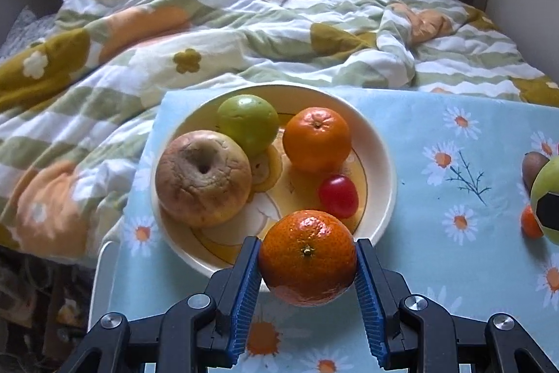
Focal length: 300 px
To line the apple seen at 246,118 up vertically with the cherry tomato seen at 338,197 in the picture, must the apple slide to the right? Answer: yes
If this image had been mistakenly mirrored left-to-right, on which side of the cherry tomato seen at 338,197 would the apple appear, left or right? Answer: right
